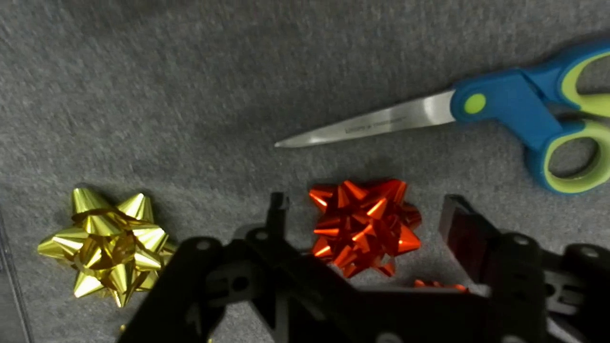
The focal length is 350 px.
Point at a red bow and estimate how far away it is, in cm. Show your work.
Pixel: (366, 228)
Endpoints: (364, 183), (367, 268)
Size in the image = sqrt((367 - 364)^2 + (268 - 183)^2) = 85 px
Real size: about 4.5 cm
Distance = focal length * real size / size in the image = 350 * 4.5 / 85 = 18.5 cm
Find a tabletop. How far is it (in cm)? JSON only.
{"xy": [191, 119], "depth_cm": 16.9}
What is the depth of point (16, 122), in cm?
16.5
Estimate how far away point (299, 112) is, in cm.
17.0
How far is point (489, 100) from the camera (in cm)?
16.0
